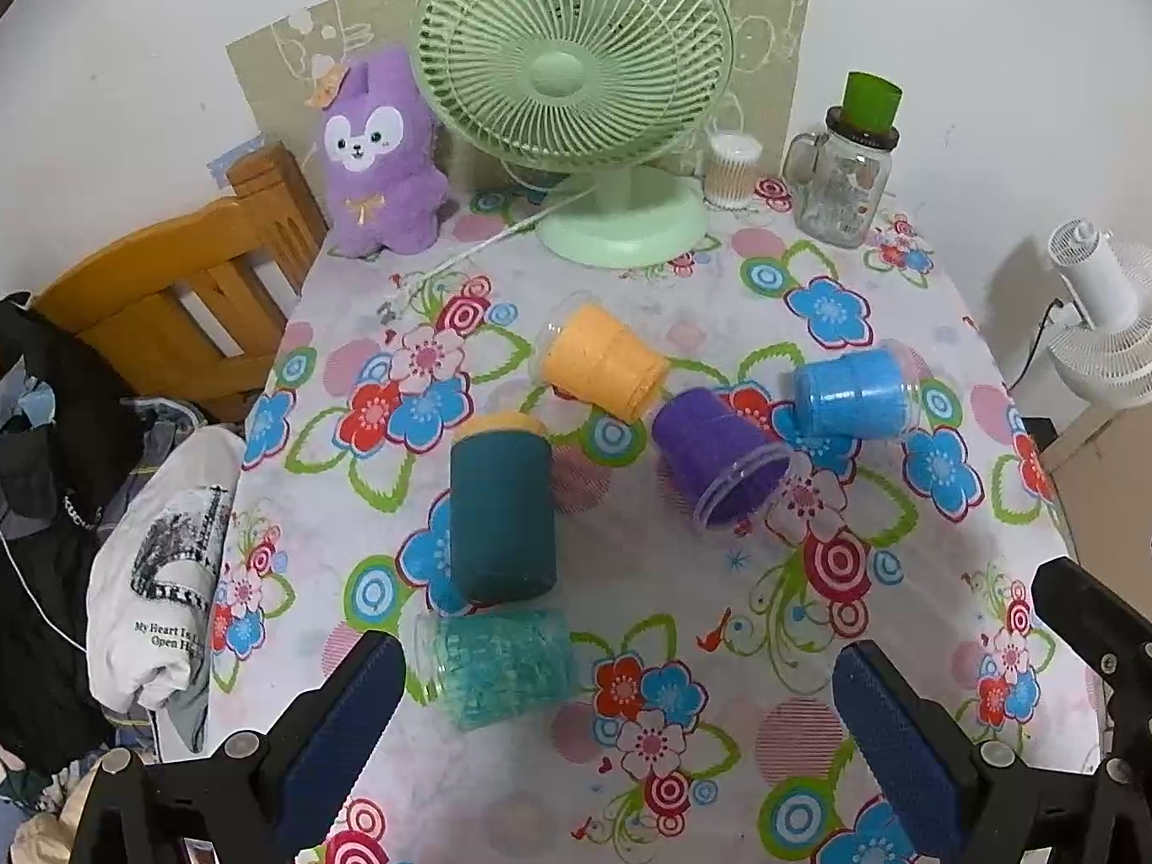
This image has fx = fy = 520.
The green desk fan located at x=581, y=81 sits 24.8 cm from the camera.
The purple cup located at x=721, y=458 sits 28.5 cm from the camera.
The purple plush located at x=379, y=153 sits 37.9 cm from the camera.
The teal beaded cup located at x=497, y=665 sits 25.0 cm from the camera.
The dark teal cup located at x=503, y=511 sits 29.6 cm from the camera.
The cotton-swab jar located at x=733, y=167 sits 44.5 cm from the camera.
